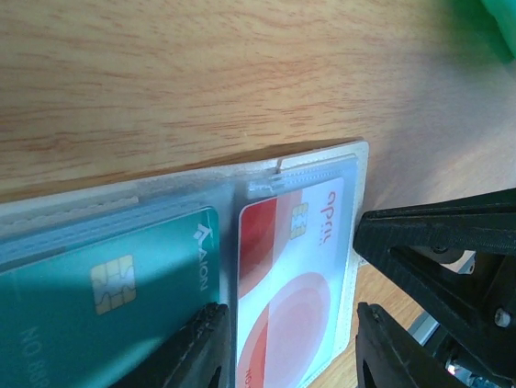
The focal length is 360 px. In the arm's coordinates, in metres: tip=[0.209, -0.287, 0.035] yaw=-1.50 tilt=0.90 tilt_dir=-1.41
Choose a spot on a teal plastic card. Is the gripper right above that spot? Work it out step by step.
Teal plastic card: at (88, 311)
Going straight down, the gripper lands at: (243, 294)
Error right in the image ≈ -0.040 m
Error up in the image ≈ 0.019 m, ignoring height (the point only appears below the landing spot because of the viewpoint)
Image right, in the arm's axes = (cos(yaw), sin(yaw)) = (cos(-1.50), sin(-1.50)) = (0.071, -0.997)
Image up, in the arm's axes = (-sin(yaw), cos(yaw)) = (0.997, 0.071)
Move = error right × image right + error up × image up = -0.040 × (0.071, -0.997) + 0.019 × (0.997, 0.071) = (0.016, 0.041) m
Goal = tip + move = (0.209, -0.287) + (0.016, 0.041) = (0.225, -0.246) m
Length of the move = √(0.016² + 0.041²) = 0.044 m
Lined up (within 0.02 m)? 0.044 ≥ 0.02, so no
